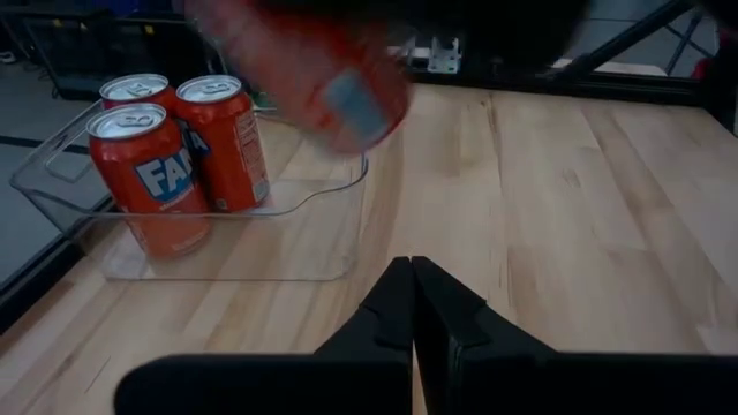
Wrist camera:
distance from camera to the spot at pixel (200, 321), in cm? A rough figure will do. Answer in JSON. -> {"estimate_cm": 29}
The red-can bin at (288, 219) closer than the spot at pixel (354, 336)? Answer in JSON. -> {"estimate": false}
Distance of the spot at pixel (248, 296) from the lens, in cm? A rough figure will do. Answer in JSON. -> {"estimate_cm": 31}
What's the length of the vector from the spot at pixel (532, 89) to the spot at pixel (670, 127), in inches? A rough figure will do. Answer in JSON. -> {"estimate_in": 8}
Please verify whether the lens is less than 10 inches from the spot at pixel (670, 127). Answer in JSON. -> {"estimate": false}
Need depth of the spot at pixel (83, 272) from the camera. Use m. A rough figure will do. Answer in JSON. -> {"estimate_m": 0.32}
